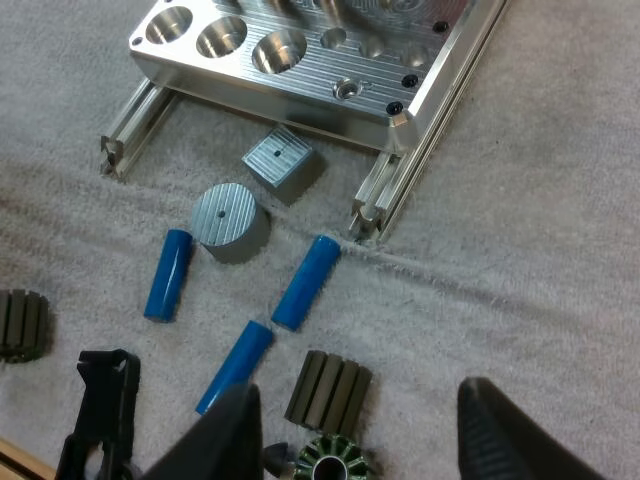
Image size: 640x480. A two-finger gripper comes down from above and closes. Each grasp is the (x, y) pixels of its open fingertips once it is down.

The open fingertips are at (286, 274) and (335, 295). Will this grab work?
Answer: Yes

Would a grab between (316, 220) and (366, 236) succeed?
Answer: No

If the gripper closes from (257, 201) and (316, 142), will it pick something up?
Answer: No

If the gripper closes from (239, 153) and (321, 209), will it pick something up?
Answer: Yes

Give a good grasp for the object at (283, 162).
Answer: [[244, 175], [323, 184]]

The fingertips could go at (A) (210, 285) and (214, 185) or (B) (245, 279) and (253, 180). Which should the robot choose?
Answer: A

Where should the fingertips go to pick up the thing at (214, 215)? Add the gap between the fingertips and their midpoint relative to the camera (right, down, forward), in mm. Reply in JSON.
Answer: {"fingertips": [[188, 231], [286, 224]], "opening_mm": 75, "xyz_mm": [-65, -16, 431]}

